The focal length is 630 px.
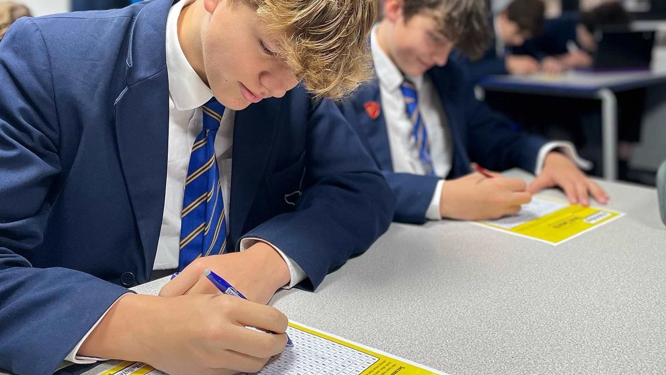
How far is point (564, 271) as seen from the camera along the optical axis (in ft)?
3.38

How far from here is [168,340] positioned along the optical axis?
72 cm

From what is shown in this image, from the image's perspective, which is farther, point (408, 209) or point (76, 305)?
point (408, 209)

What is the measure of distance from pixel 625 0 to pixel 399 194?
14.2 ft

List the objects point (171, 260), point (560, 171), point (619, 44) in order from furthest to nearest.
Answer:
point (619, 44) → point (560, 171) → point (171, 260)

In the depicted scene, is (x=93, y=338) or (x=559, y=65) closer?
(x=93, y=338)

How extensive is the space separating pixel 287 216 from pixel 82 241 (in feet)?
1.08

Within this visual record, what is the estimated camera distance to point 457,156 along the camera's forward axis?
5.77ft

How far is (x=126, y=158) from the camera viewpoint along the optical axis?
978mm

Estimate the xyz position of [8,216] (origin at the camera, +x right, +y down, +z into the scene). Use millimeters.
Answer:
(-428, 38, 833)

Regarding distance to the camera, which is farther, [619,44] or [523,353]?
[619,44]

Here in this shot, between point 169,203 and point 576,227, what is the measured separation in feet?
2.57

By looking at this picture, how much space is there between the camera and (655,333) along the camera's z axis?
32.5 inches

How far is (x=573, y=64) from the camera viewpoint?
4281 mm

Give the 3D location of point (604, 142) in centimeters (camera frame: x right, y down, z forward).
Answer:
(124, -20, 290)

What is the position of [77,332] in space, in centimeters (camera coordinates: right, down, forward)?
(-30, 17, 73)

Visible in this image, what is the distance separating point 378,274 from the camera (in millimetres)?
1025

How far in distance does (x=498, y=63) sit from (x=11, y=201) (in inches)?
121

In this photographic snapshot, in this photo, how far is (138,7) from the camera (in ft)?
3.38

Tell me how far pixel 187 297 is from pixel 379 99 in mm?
1011

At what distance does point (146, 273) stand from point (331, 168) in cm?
38

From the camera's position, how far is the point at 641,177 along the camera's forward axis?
12.1 feet

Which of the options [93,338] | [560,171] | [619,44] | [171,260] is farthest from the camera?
[619,44]
